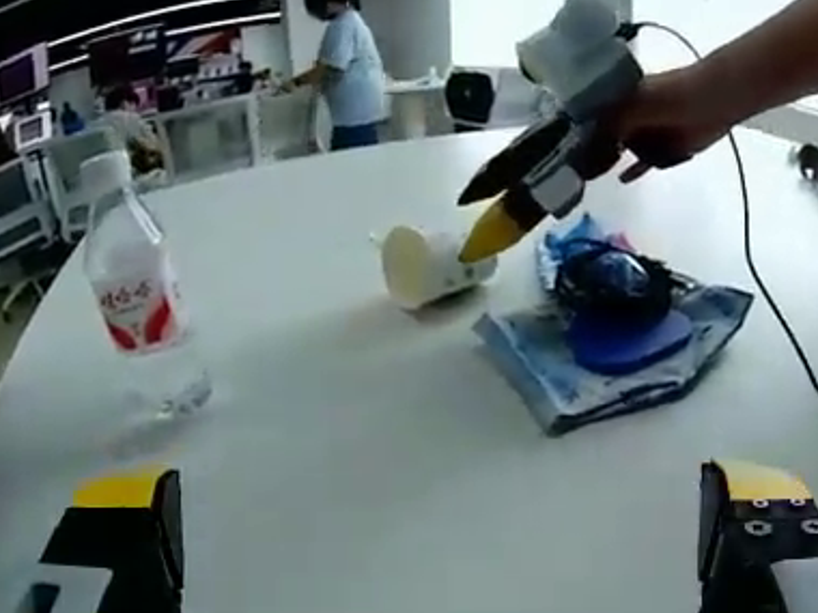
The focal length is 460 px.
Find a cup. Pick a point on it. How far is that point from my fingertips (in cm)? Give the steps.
Where the fingertips would meet: pixel (418, 455), depth: about 12.4 cm
Cup: pixel (429, 267), depth: about 34.9 cm
Forward = object depth - fingertip depth = 34.9 - 12.4 = 22.5 cm
Right of the fingertips: about 0.4 cm
Down from the fingertips: about -5.9 cm
Total distance = sqrt(forward^2 + right^2 + down^2) = sqrt(22.5^2 + 0.4^2 + (-5.9)^2) = 23.3 cm
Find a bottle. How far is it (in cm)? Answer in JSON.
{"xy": [140, 297], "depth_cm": 22.5}
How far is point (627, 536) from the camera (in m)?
0.184
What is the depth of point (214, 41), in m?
4.896
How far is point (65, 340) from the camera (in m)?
0.354
